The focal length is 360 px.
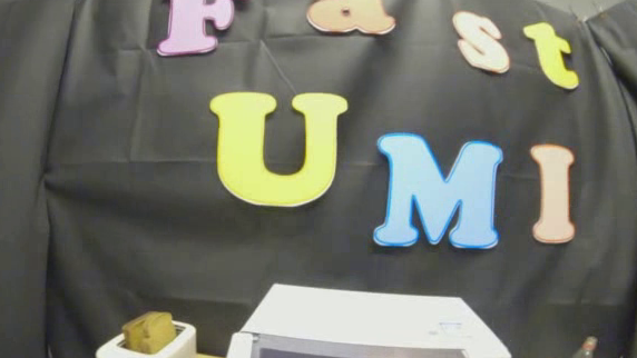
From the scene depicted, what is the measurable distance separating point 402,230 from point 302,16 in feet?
2.406

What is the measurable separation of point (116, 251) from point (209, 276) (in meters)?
0.275

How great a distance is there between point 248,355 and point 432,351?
274 mm

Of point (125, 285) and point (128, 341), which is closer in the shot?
point (128, 341)

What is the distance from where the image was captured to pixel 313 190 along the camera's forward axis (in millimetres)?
886

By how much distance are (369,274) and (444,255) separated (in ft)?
0.713

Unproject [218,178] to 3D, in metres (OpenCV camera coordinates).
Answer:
(-0.248, -0.004, 0.869)

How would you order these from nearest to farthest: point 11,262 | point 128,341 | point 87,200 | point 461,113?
point 128,341 < point 11,262 < point 87,200 < point 461,113

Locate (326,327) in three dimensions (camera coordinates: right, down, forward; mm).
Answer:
(24, 259, 517)

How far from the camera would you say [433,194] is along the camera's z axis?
0.911 metres

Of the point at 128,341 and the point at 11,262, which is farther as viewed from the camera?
the point at 11,262

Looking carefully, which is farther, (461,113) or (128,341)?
(461,113)

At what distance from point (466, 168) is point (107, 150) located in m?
0.965

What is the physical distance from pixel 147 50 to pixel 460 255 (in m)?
1.100

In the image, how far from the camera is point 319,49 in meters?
0.949

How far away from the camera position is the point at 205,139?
2.920ft

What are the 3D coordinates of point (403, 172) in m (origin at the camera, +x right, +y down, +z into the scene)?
(0.224, -0.023, 0.913)

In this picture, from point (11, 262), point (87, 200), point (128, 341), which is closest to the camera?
point (128, 341)

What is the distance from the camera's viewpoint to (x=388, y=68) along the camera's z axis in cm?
94.6

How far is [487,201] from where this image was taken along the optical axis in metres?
0.912

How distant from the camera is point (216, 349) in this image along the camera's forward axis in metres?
0.804

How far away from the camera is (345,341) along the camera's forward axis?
46.4 cm

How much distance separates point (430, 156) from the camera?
917 mm
